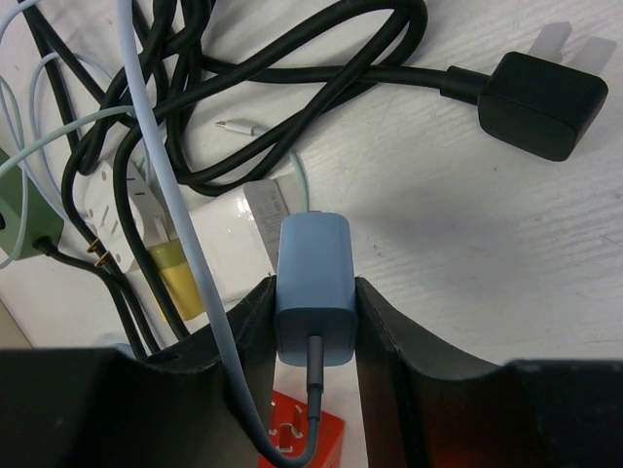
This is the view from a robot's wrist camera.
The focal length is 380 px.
Q1. Were both items moved onto the same ray from the camera without changing their distances, which would be the occluder, the light-blue rectangular plug or the green power strip?
A1. The light-blue rectangular plug.

Q2. If the green power strip slid into the light-blue rectangular plug, which way would the light-blue rectangular plug get knocked from the camera's view, right or left?
A2. Right.

Q3. Which way does the green power strip slide in the picture if it's pulled away from the light-blue rectangular plug, left or right?
A3. Left.

Q4. Is it true that the light-blue rectangular plug is closer to the camera than the green power strip?
A4. Yes.

